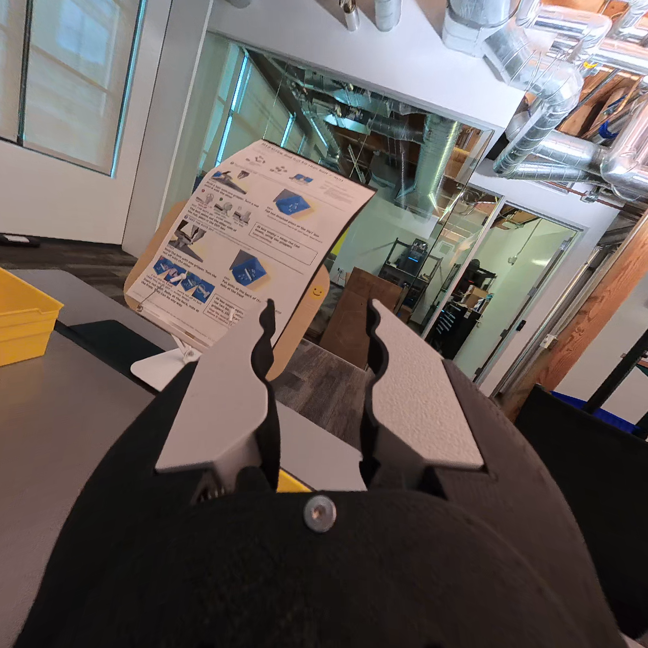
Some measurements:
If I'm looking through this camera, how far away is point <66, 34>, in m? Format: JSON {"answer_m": 2.11}
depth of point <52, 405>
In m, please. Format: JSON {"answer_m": 0.40}
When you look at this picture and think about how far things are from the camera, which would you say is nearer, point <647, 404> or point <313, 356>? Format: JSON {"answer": "point <313, 356>"}
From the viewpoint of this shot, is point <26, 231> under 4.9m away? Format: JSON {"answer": true}
